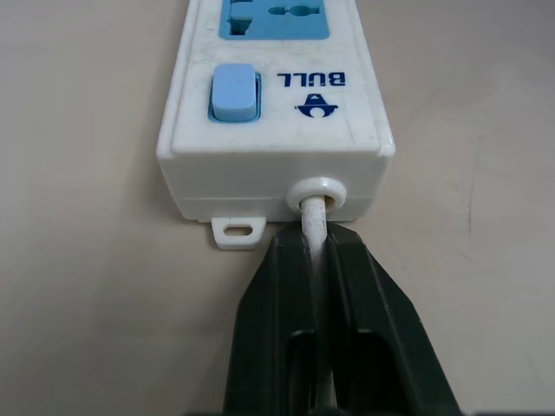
In the real scene, the surface at (314, 172) and the surface at (451, 270) are separated by 57 mm, point to point.
For the surface at (178, 230) versus the surface at (314, 172), the deeper object is the surface at (178, 230).
The photo places the surface at (196, 161) at a depth of 87 mm.
The depth of the surface at (504, 282) is 106 mm.
When the surface at (324, 146) and the surface at (451, 270) are compared by camera distance, the farther is the surface at (451, 270).
